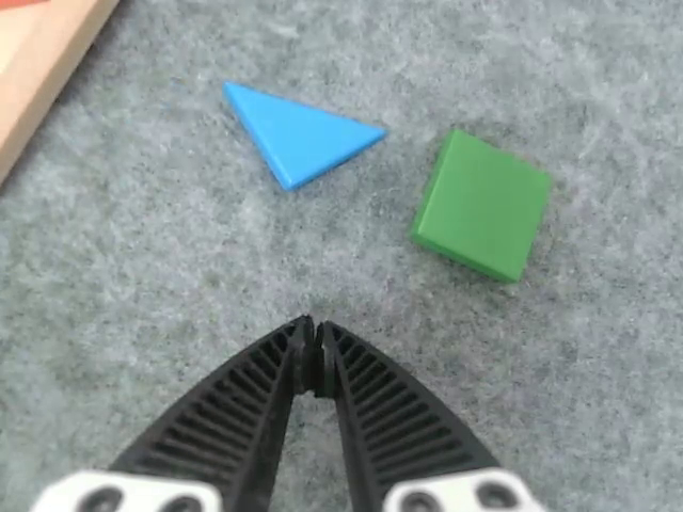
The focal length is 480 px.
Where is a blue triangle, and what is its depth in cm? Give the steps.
Position in the image: (302, 141)
Edge pixels: (281, 184), (306, 106)
Apparent span = √((306 − 281)² + (184 − 106)²) = 82 px
True span ≈ 2.4 cm
Distance = focal length × true span / apparent span = 480 × 2.4 / 82 = 14.0 cm
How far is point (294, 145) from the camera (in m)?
0.135
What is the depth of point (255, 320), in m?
0.136
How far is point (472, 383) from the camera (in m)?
0.146
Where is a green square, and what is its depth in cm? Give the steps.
Position in the image: (480, 213)
Edge pixels: (462, 262), (503, 151)
Apparent span = √((503 − 462)² + (262 − 151)²) = 118 px
True span ≈ 3.6 cm
Distance = focal length × true span / apparent span = 480 × 3.6 / 118 = 14.6 cm
